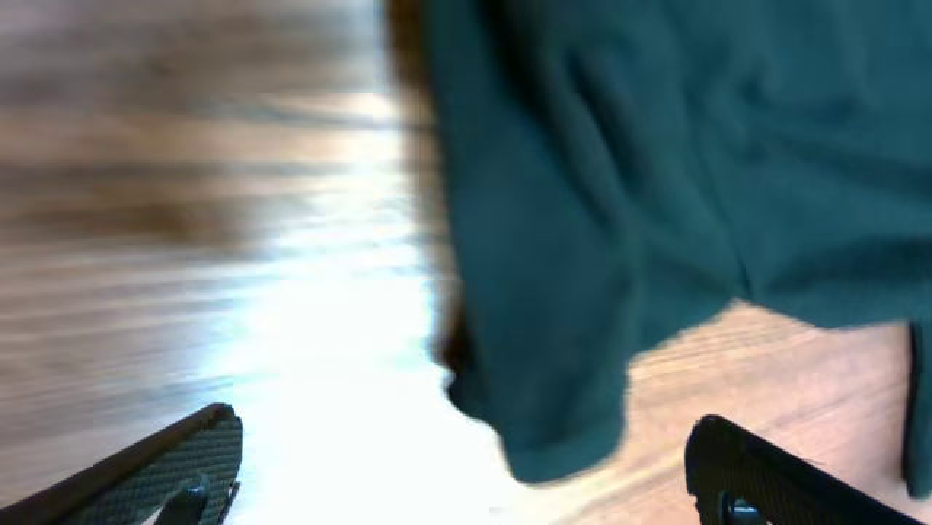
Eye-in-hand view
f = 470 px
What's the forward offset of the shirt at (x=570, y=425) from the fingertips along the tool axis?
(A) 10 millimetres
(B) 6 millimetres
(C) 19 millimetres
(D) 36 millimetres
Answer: D
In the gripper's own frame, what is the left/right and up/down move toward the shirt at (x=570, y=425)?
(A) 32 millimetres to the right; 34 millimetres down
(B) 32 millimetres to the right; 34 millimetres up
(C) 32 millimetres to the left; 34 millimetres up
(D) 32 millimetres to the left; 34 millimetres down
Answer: A
